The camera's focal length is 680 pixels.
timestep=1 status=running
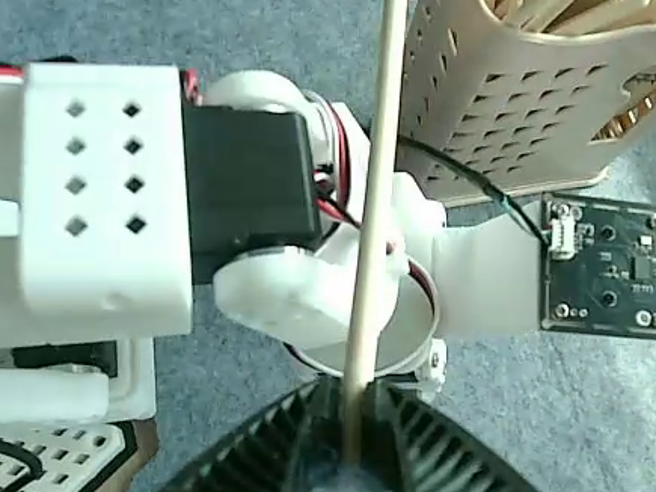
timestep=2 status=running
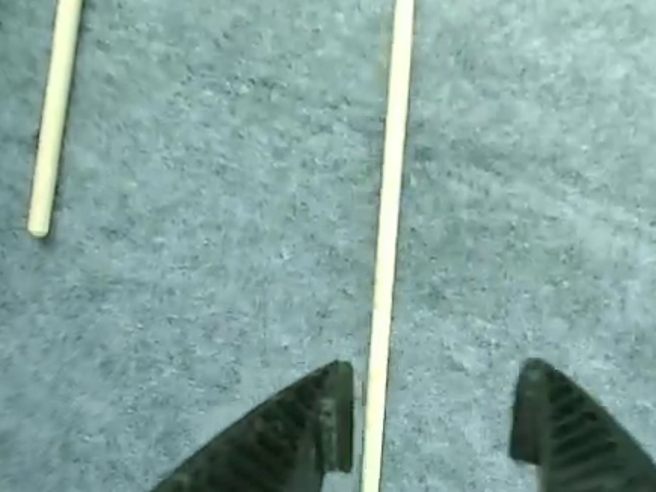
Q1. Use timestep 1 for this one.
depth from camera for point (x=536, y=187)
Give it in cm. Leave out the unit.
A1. 39.7

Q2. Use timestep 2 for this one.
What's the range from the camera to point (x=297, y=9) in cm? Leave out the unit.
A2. 19.6

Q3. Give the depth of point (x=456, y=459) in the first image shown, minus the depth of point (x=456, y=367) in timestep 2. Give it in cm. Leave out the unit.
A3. -10.2

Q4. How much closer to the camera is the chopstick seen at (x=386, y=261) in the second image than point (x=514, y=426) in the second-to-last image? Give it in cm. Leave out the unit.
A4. 14.1

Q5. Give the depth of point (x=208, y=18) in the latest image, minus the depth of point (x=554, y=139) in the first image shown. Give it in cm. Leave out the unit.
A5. -14.5

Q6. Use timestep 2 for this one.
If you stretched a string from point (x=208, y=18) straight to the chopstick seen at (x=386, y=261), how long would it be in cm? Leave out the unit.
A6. 8.6

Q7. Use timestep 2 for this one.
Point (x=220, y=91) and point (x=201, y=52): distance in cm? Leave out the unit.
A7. 1.2

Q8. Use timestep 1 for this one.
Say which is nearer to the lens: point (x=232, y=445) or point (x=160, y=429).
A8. point (x=232, y=445)

